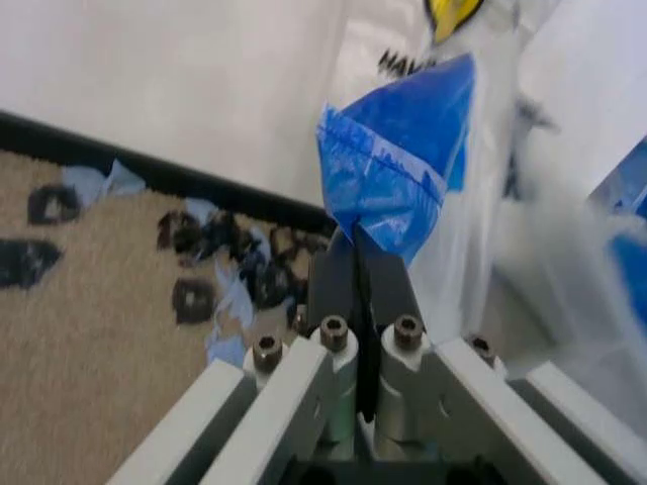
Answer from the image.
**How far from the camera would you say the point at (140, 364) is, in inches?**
Roughly 15.1 inches.

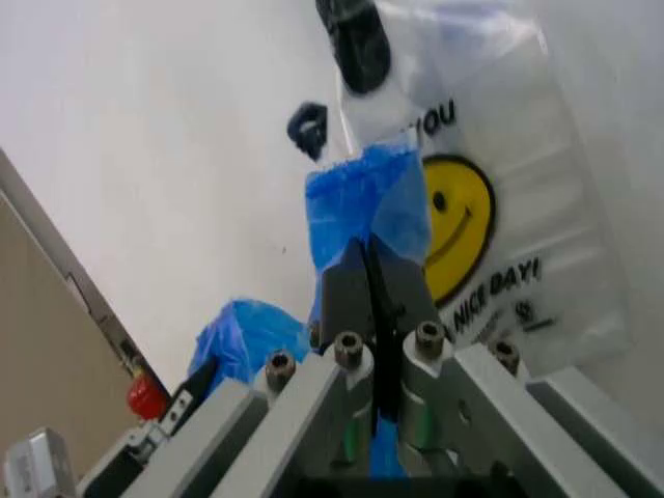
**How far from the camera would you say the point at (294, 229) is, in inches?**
Roughly 19.9 inches.

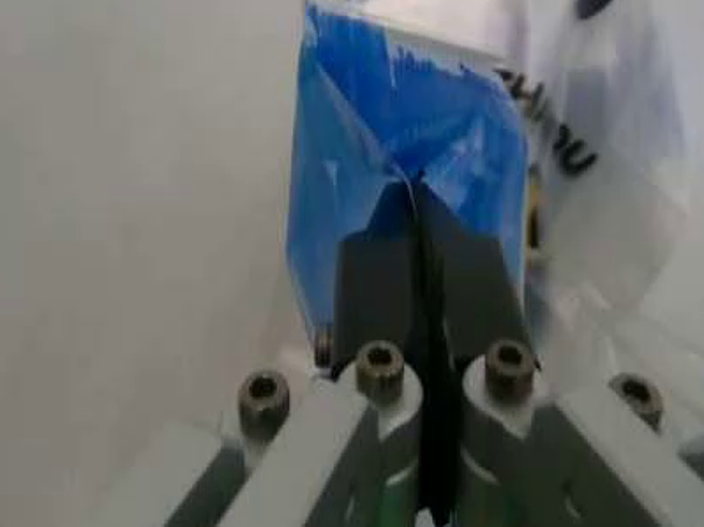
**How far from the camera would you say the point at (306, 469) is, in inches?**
Roughly 2.7 inches.

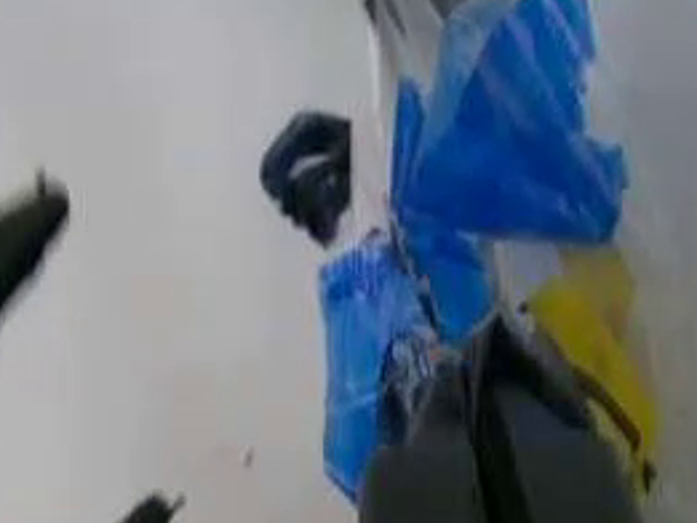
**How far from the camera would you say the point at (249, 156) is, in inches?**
Roughly 20.3 inches.

